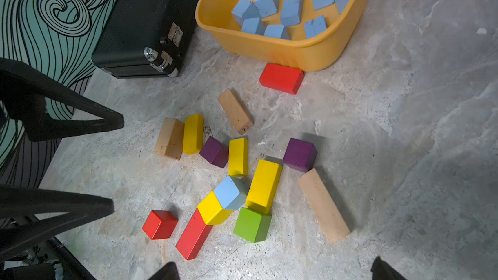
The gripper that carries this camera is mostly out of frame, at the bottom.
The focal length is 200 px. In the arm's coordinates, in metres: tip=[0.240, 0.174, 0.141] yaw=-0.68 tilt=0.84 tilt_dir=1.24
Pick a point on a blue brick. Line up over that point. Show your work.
Blue brick: at (245, 10)
Spot straight below the gripper: (316, 249)
Gap right in the picture ~ -0.086 m
Gap up in the picture ~ 0.332 m
Picture right, in the arm's axes = (cos(yaw), sin(yaw)) = (cos(-0.68), sin(-0.68)) = (0.778, -0.629)
Picture up, in the arm's axes = (-sin(yaw), cos(yaw)) = (0.629, 0.778)
Move = gap right * picture right + gap up * picture up = -0.086 * (0.778, -0.629) + 0.332 * (0.629, 0.778) = (0.142, 0.312) m
New position = tip + move = (0.240, 0.174) + (0.142, 0.312) = (0.382, 0.486) m
Length of the move = sqrt(0.142**2 + 0.312**2) = 0.343 m
Lined up before the move (within 0.02 m)? 0.343 >= 0.02, so no
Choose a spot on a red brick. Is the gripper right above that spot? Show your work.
Red brick: at (282, 78)
Spot straight below the gripper: (316, 249)
Gap right in the picture ~ -0.032 m
Gap up in the picture ~ 0.210 m
Picture right, in the arm's axes = (cos(yaw), sin(yaw)) = (cos(-0.68), sin(-0.68)) = (0.778, -0.629)
Picture up, in the arm's axes = (-sin(yaw), cos(yaw)) = (0.629, 0.778)
Move = gap right * picture right + gap up * picture up = -0.032 * (0.778, -0.629) + 0.210 * (0.629, 0.778) = (0.107, 0.184) m
New position = tip + move = (0.240, 0.174) + (0.107, 0.184) = (0.347, 0.358) m
Length of the move = sqrt(0.107**2 + 0.184**2) = 0.213 m
Lined up (within 0.02 m)? 0.213 >= 0.02, so no
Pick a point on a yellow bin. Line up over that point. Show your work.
Yellow bin: at (309, 55)
Spot straight below the gripper: (316, 249)
Gap right in the picture ~ 0.012 m (measured in the arm's xy plane; from this camera angle, the point appears left of the landing spot)
Gap up in the picture ~ 0.205 m
Picture right, in the arm's axes = (cos(yaw), sin(yaw)) = (cos(-0.68), sin(-0.68)) = (0.778, -0.629)
Picture up, in the arm's axes = (-sin(yaw), cos(yaw)) = (0.629, 0.778)
Move = gap right * picture right + gap up * picture up = 0.012 * (0.778, -0.629) + 0.205 * (0.629, 0.778) = (0.138, 0.152) m
New position = tip + move = (0.240, 0.174) + (0.138, 0.152) = (0.378, 0.326) m
Length of the move = sqrt(0.138**2 + 0.152**2) = 0.205 m
Lined up before the move (within 0.02 m)? 0.205 >= 0.02, so no
